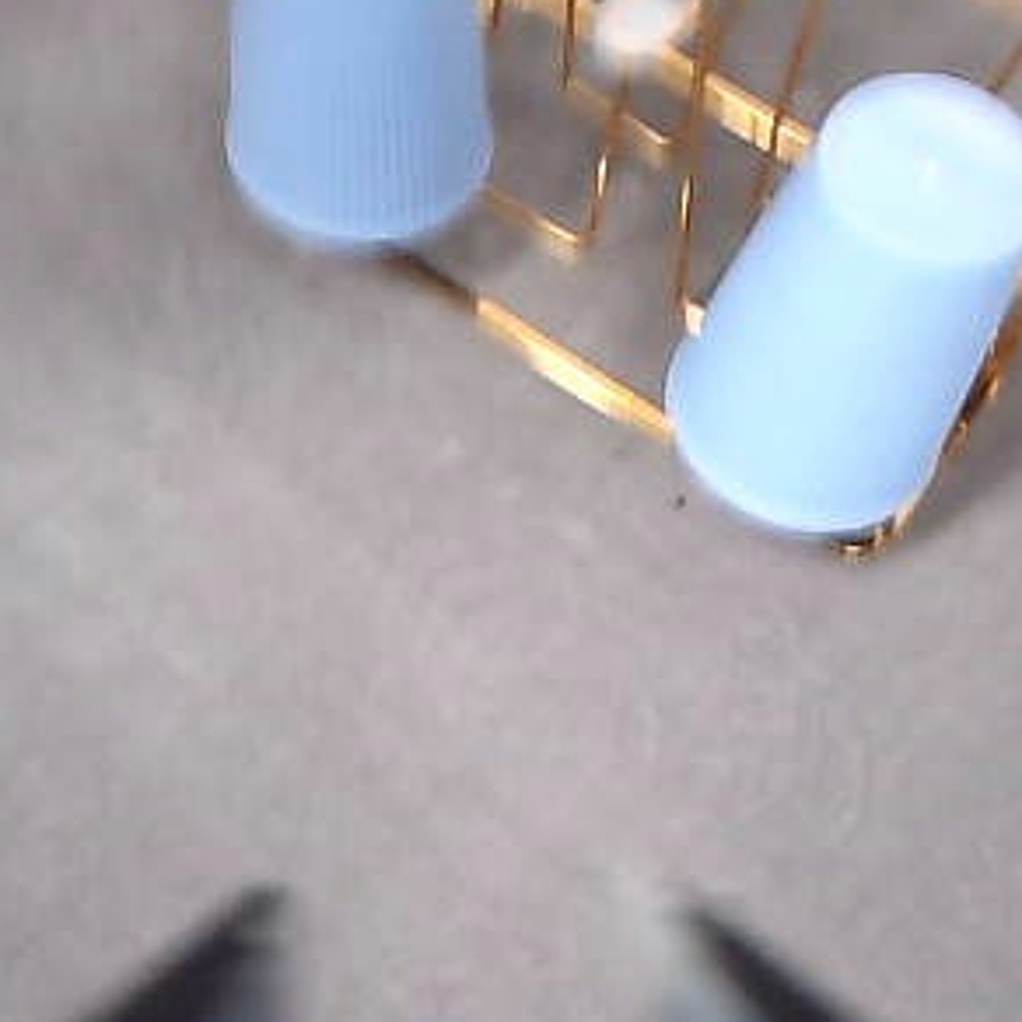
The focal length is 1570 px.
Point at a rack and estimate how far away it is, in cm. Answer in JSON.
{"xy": [554, 355], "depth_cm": 51.4}
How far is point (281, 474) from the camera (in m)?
0.49
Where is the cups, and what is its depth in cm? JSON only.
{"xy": [355, 22], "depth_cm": 39.9}
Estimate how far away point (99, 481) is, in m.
0.49
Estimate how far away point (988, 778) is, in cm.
47.1
